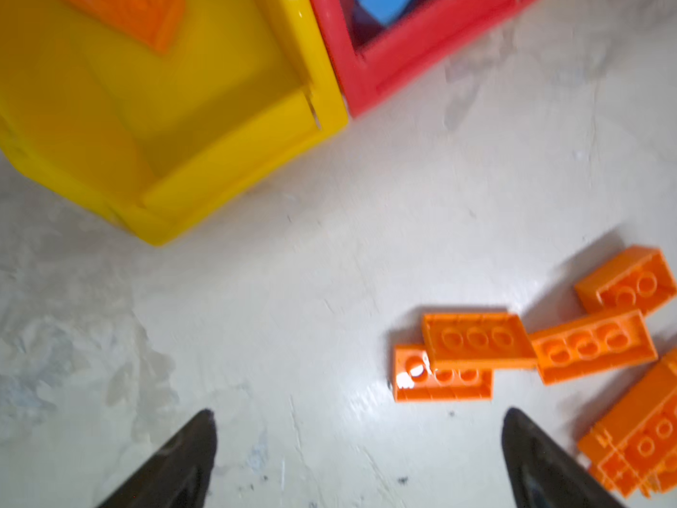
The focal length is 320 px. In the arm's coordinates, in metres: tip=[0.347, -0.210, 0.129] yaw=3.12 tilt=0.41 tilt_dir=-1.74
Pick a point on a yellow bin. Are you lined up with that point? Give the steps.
Yellow bin: pixel (148, 134)
Spot straight below the gripper: (343, 310)
Offset right in the image ≈ -0.113 m
Offset up in the image ≈ 0.102 m
Image right, in the arm's axes = (cos(yaw), sin(yaw)) = (cos(3.12), sin(3.12)) = (-1.000, 0.022)
Image up, in the arm's axes = (-sin(yaw), cos(yaw)) = (-0.022, -1.000)
Move = offset right × image right + offset up × image up = -0.113 × (-1.000, 0.022) + 0.102 × (-0.022, -1.000) = (0.111, -0.104) m
New position = tip + move = (0.347, -0.210) + (0.111, -0.104) = (0.458, -0.314) m
Distance to move = √(0.111² + (-0.104)²) = 0.152 m
Lined up (within 0.02 m)? 0.152 ≥ 0.02, so no
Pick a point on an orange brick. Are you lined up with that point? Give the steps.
Orange brick: pixel (632, 281)
Spot straight below the gripper: (343, 310)
Offset right in the image ≈ 0.181 m
Offset up in the image ≈ 0.018 m
Image right, in the arm's axes = (cos(yaw), sin(yaw)) = (cos(3.12), sin(3.12)) = (-1.000, 0.022)
Image up, in the arm's axes = (-sin(yaw), cos(yaw)) = (-0.022, -1.000)
Move = offset right × image right + offset up × image up = 0.181 × (-1.000, 0.022) + 0.018 × (-0.022, -1.000) = (-0.181, -0.014) m
New position = tip + move = (0.347, -0.210) + (-0.181, -0.014) = (0.166, -0.224) m
Distance to move = √((-0.181)² + (-0.014)²) = 0.182 m
Lined up (within 0.02 m)? 0.182 ≥ 0.02, so no
